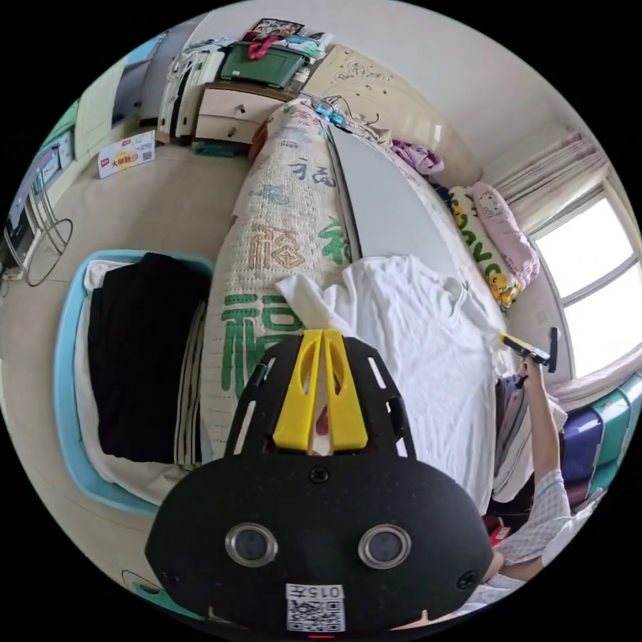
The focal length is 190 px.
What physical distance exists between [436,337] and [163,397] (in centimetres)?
48.7

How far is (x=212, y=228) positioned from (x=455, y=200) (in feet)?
5.603

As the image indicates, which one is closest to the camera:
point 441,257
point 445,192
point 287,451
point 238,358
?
point 287,451

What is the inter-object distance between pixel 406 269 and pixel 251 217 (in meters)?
0.261

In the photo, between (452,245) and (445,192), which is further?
(445,192)

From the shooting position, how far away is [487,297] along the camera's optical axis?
78.4cm

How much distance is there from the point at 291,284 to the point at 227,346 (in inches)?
3.73

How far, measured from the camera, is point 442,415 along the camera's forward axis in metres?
0.237

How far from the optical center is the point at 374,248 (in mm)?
285

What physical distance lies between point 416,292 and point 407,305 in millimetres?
51

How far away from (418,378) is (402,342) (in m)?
0.055

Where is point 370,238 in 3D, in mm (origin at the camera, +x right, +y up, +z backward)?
(78, 148, -291)

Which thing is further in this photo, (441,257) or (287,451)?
(441,257)

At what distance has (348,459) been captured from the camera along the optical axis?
0.049 meters

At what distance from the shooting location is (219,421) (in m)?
0.142

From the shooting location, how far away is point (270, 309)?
0.188 m

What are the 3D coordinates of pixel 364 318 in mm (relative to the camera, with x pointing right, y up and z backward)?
(49, 9, -222)

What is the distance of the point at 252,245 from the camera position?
0.699ft

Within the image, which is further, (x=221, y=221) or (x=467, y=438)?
(x=221, y=221)

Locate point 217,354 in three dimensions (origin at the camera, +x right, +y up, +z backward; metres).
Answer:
(-0.104, -0.027, -0.164)

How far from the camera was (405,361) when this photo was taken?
23.0cm

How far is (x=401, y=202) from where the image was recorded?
480 mm

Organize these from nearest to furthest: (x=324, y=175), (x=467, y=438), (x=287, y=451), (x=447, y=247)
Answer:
(x=287, y=451)
(x=467, y=438)
(x=324, y=175)
(x=447, y=247)
